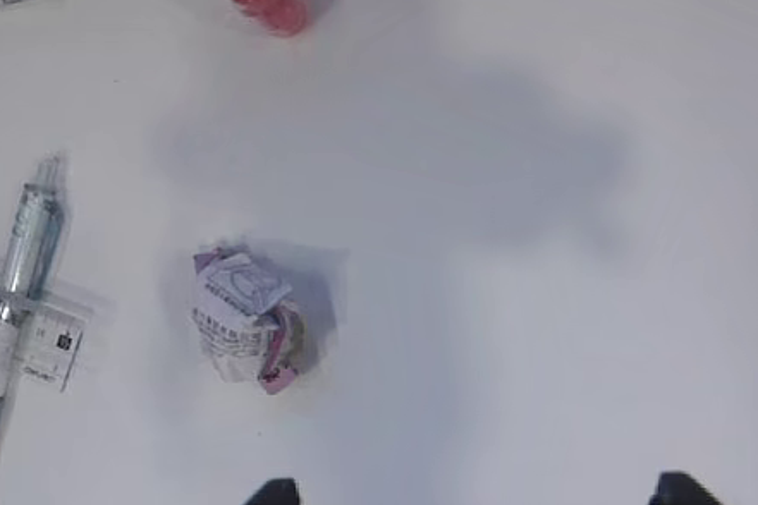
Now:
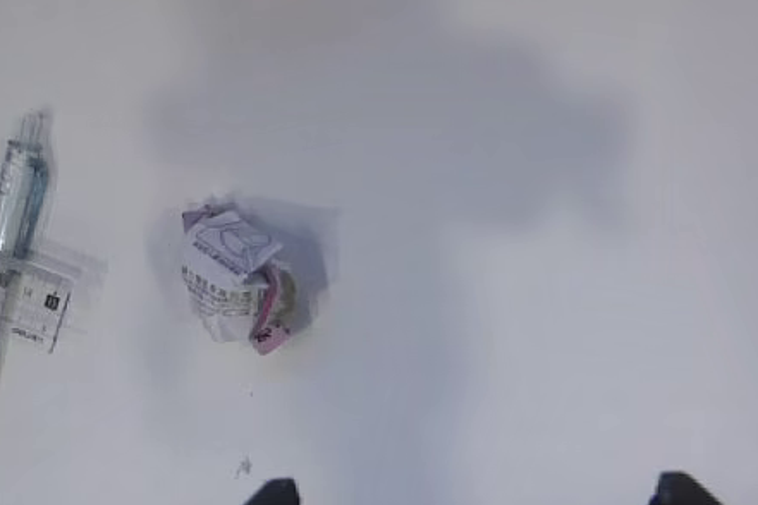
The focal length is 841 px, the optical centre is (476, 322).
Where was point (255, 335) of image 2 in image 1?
[264, 376]
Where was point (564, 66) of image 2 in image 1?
[569, 112]
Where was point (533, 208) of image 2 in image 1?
[539, 251]
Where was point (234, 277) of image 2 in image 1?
[244, 318]
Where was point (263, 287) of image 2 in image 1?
[273, 329]
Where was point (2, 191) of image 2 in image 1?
[17, 233]
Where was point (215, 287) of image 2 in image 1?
[226, 328]
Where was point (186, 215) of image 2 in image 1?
[198, 257]
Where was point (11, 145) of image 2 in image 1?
[27, 188]
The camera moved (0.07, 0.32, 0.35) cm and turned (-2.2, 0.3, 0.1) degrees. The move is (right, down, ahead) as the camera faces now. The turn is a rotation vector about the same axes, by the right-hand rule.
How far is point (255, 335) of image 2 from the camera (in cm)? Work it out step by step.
Same point in image 1: (264, 376)
Lens distortion: small
Without the rotation = (264, 376) rotated by (2.2, -0.3, -0.1) degrees = (260, 344)
Parallax in y = 344 - 335 = 9 px, too small to triangulate
Depth ≈ 30.3 cm
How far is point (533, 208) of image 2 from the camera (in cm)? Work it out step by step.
Same point in image 1: (539, 251)
Lens distortion: small
Without the rotation = (539, 251) rotated by (2.2, -0.3, -0.1) degrees = (535, 218)
Parallax in y = 218 - 208 = 10 px
Pixels from centre = 218 - 322 = -104 px
Depth = (focal length * move down - pixels from centre * move ahead) / parallax = (841 * 0.32 - (-104) * 0.35) / 10 = (269.12 - (-36.4)) / 10 = 305.52 / 10 = 30.6 cm
